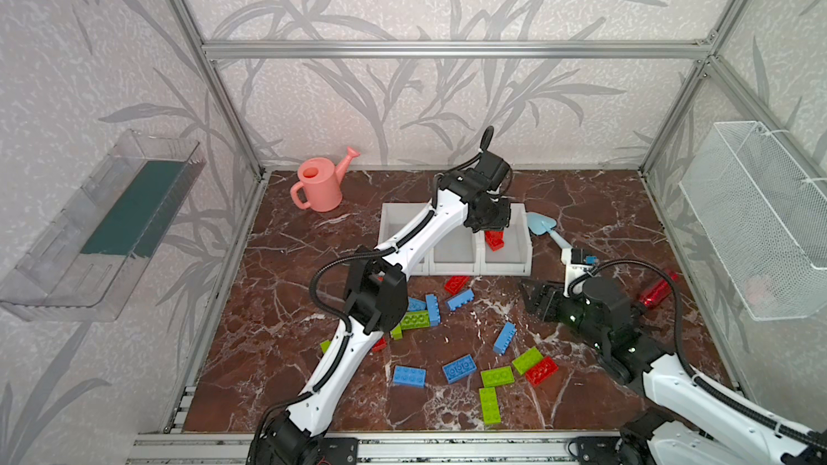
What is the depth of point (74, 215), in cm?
64.9
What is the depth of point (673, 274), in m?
0.971
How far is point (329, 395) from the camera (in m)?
0.648
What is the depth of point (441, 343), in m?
0.895
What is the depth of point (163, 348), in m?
0.860
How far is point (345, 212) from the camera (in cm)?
113.1
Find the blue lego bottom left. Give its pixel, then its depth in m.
(403, 375), 0.835 m
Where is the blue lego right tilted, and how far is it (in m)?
(507, 333), 0.878 m
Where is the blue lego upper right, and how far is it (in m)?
(468, 296), 0.936 m
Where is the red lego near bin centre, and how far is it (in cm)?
(455, 285), 95.6 cm
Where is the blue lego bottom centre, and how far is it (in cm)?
(455, 370), 83.7 cm
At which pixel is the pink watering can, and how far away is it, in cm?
(322, 181), 105.6 cm
